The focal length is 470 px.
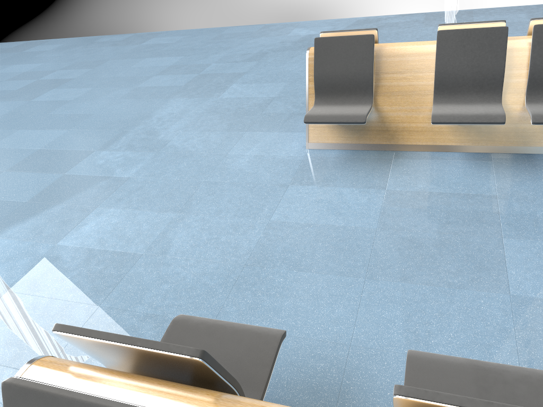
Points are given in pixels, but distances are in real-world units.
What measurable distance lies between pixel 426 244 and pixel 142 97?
177 inches

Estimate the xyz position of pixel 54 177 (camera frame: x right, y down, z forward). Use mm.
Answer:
(-2012, -239, 4369)

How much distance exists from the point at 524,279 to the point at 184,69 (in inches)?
227

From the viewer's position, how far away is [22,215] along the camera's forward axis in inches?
151

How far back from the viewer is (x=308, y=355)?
2.26m

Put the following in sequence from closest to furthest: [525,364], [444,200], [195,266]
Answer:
1. [525,364]
2. [195,266]
3. [444,200]

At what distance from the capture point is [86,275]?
119 inches

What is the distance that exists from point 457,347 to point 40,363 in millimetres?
1752

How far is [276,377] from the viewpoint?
218cm

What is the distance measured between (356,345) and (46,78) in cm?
730

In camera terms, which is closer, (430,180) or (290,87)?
(430,180)

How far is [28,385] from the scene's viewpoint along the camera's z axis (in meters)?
1.19

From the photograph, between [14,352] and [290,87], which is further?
[290,87]

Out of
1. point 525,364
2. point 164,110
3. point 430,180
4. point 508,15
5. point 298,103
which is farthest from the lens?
point 508,15

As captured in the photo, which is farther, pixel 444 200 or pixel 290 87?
pixel 290 87

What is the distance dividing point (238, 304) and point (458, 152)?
2255mm

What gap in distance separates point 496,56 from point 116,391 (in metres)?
3.43

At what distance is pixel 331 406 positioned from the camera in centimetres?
202

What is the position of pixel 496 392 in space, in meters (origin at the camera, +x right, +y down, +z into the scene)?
(0.73, 0.62, 1.53)

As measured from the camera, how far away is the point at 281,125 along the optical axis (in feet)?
15.5

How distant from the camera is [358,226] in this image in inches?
122

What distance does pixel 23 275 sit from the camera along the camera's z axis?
123 inches

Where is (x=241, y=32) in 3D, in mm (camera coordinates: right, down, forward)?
(-560, -3204, 8784)
